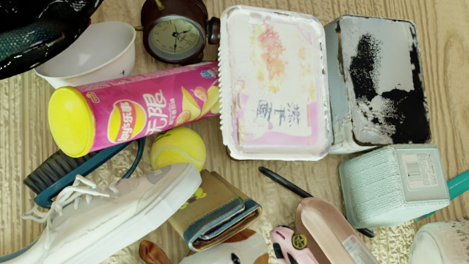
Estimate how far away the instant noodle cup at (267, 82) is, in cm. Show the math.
Edge pixels: (274, 9), (274, 160)
Physical size parallel to the image plane ≈ 17.5 cm
Size in pixels = 160 - 9 = 151 px
Focal length ≈ 610 px
Depth = focal length * physical size / size in pixels = 610 * 17.5 / 151 = 70.7 cm
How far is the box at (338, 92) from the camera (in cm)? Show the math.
Edge pixels: (218, 85), (424, 85)
Physical size parallel to the image plane ≈ 26.8 cm
Size in pixels = 424 - 218 = 206 px
Depth = focal length * physical size / size in pixels = 610 * 26.8 / 206 = 79.4 cm
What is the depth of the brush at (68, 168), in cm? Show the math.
Edge pixels: (26, 186), (145, 138)
Physical size parallel to the image plane ≈ 14.5 cm
Size in pixels = sqrt((145 - 26)^2 + (186 - 138)^2) = 128 px
Depth = focal length * physical size / size in pixels = 610 * 14.5 / 128 = 69.1 cm
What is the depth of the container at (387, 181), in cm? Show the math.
Edge pixels: (342, 197), (443, 173)
Physical size parallel to the image plane ≈ 13.1 cm
Size in pixels = sqrt((443 - 342)^2 + (197 - 173)^2) = 104 px
Depth = focal length * physical size / size in pixels = 610 * 13.1 / 104 = 76.8 cm
